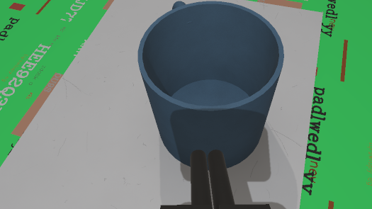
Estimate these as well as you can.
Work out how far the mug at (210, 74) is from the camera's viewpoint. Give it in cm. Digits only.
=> 28.2
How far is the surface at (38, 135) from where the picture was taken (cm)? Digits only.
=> 27.3
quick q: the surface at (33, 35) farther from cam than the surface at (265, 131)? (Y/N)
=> Y
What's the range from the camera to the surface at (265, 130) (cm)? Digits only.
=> 26.0
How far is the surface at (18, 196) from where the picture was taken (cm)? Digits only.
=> 24.5
